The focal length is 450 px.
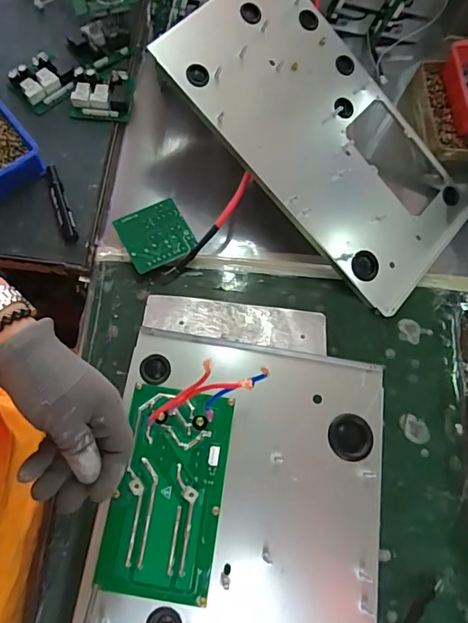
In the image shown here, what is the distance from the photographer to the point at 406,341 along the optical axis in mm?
630

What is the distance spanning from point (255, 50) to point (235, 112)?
10.0cm

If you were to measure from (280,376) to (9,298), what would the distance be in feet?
0.832

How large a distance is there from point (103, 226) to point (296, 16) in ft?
1.350

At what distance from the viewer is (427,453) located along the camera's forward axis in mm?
588

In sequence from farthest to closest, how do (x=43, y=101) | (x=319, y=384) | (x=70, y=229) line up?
1. (x=43, y=101)
2. (x=70, y=229)
3. (x=319, y=384)

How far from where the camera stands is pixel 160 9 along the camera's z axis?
0.687 metres

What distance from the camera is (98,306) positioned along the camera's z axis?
1.995 feet

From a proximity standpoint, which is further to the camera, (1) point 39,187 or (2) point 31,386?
(1) point 39,187

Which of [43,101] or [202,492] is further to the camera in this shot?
[43,101]

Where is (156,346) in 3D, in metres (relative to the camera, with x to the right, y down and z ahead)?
(-0.078, 0.034, 0.447)

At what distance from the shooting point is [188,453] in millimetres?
419

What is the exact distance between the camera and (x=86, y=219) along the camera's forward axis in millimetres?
655

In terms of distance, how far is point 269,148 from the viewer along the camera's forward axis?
0.596m

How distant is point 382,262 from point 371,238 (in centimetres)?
3.7

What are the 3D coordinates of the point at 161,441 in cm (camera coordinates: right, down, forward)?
(-6.8, 12.0, 41.8)

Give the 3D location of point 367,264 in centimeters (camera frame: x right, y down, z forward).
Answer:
(18.2, -6.5, 62.7)

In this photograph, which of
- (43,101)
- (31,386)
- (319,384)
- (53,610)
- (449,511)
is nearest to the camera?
(31,386)

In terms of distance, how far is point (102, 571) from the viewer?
385mm

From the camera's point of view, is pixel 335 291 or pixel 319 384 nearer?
pixel 319 384

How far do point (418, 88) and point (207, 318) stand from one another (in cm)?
56.0

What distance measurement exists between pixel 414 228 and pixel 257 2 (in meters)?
0.386

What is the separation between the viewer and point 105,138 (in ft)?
2.311
